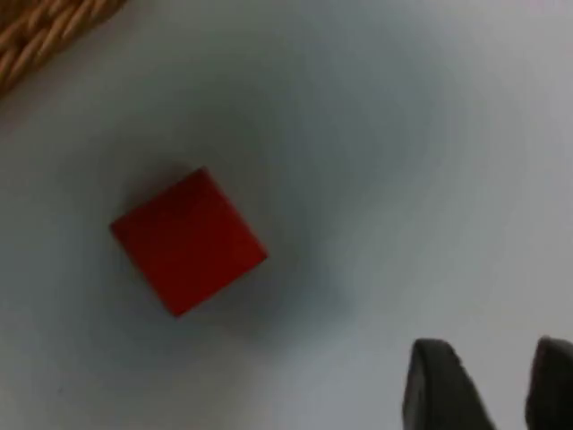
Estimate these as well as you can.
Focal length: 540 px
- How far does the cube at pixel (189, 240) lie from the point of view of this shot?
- 23.2 cm
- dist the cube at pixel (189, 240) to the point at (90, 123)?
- 9.7 cm
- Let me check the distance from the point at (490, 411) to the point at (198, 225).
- 18.2 cm
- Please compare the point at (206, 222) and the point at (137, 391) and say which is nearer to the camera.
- the point at (206, 222)
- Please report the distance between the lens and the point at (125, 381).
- 27.2 cm
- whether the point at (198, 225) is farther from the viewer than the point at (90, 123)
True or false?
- false
